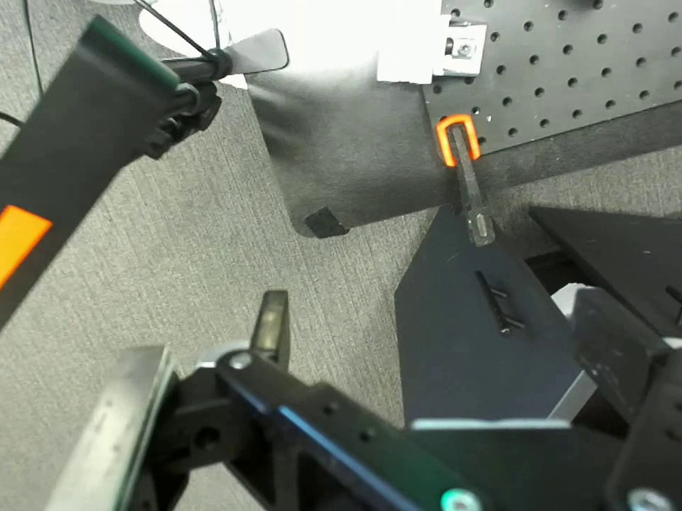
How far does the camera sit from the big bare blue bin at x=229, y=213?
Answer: big bare blue bin not visible
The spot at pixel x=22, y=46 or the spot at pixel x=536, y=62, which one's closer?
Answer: the spot at pixel x=536, y=62
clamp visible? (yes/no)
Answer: yes
